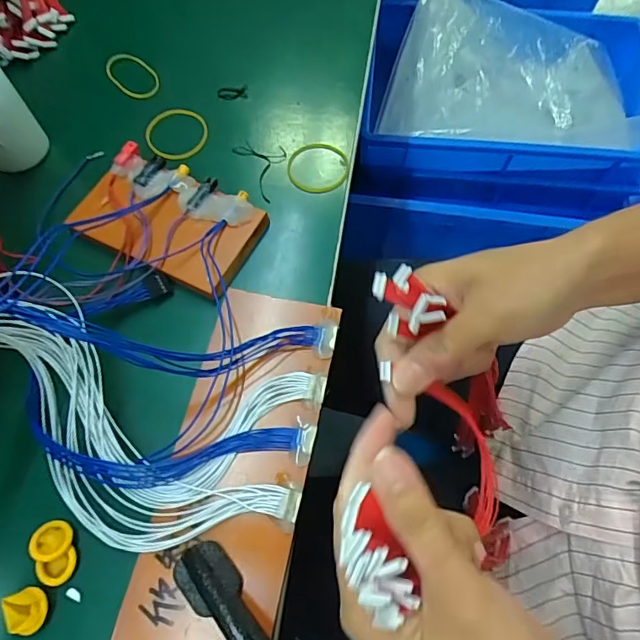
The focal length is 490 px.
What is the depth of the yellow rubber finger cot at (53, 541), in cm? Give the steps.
Edges: (29, 540), (73, 540)
Actual span: about 2.3 cm
Apparent span = 73 - 29 = 44 px
Depth = focal length * actual span / apparent span = 490 * 2.3 / 44 = 25.6 cm
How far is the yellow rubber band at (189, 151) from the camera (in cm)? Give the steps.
Edges: (144, 134), (208, 134)
Actual span: about 4.9 cm
Apparent span = 208 - 144 = 64 px
Depth = focal length * actual span / apparent span = 490 * 4.9 / 64 = 37.5 cm
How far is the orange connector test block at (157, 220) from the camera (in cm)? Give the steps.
Edges: (98, 182), (249, 255)
Actual span: about 11.2 cm
Apparent span = sqrt((249 - 98)^2 + (255 - 182)^2) = 168 px
Depth = focal length * actual span / apparent span = 490 * 11.2 / 168 = 32.7 cm
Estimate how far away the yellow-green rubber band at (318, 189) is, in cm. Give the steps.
Edges: (286, 168), (349, 168)
Actual span: about 4.6 cm
Apparent span = 349 - 286 = 63 px
Depth = focal length * actual span / apparent span = 490 * 4.6 / 63 = 35.8 cm
